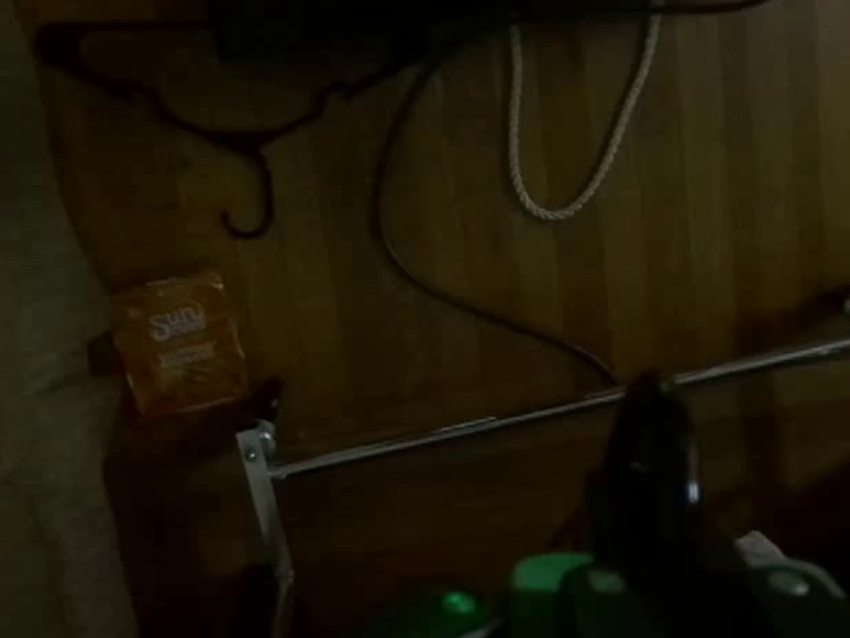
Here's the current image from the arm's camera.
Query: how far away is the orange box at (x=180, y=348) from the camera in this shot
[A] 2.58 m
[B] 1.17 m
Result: B
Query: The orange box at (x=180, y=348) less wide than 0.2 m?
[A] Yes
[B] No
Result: A
